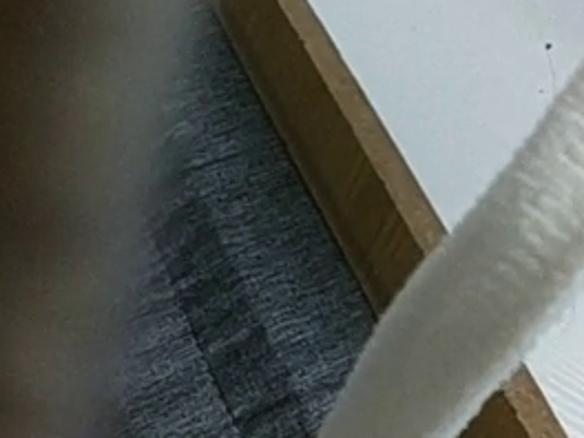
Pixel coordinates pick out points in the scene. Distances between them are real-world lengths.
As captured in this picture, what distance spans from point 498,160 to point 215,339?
188 mm

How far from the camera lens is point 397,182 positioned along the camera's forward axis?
0.651ft

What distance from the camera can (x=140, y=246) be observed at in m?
0.21

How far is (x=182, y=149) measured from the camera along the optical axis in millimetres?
224

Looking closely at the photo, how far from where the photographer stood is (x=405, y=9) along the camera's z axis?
1.231 feet

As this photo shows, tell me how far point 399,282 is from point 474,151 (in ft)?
0.52

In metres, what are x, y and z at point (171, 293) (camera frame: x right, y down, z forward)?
(-0.034, 0.021, 0.209)

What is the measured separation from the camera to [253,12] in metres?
0.23

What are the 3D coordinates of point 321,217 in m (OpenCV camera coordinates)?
(0.009, 0.000, 0.220)

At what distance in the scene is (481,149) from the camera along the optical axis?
1.118ft

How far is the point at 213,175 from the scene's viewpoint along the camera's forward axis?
0.22 metres

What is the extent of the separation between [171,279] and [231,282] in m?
0.02

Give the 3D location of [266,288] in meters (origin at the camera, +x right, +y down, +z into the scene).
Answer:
(-0.007, 0.019, 0.207)

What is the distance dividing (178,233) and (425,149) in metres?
0.16

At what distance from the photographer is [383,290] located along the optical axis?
0.20 metres

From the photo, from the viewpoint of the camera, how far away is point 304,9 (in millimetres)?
223
